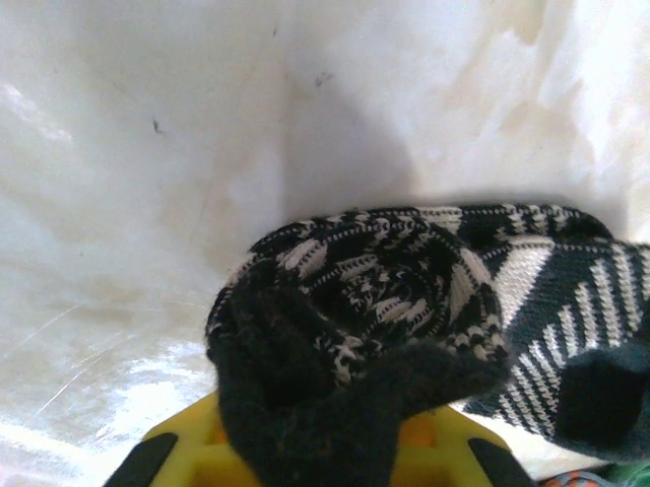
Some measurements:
nearer to lens (the black sock located at (376, 294) / the spot at pixel (83, 470)) - the black sock located at (376, 294)
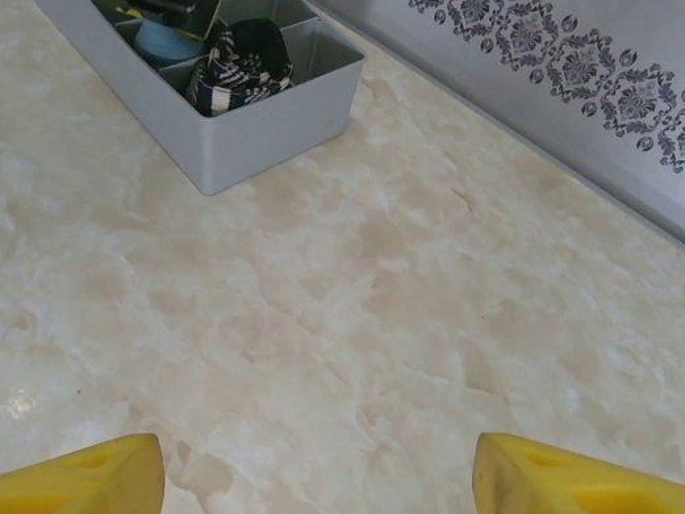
nearer to lens (the spot at pixel (57, 430) / the spot at pixel (239, 306)) - the spot at pixel (57, 430)
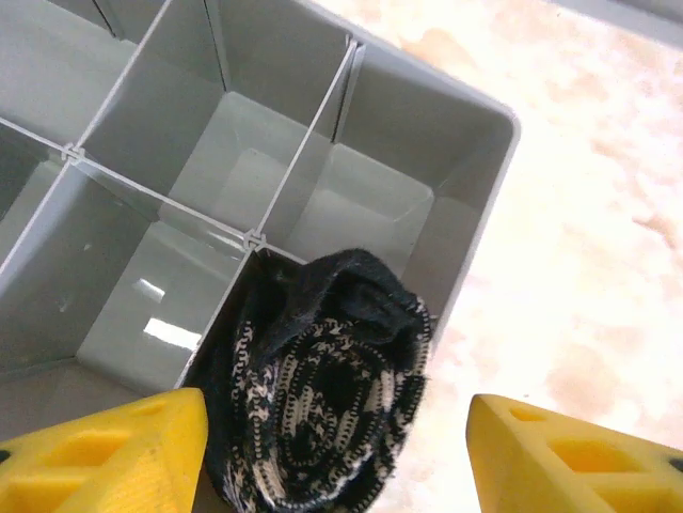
nearer to lens (the spot at pixel (540, 140) / the grey divided tray located at (471, 203)) - the grey divided tray located at (471, 203)
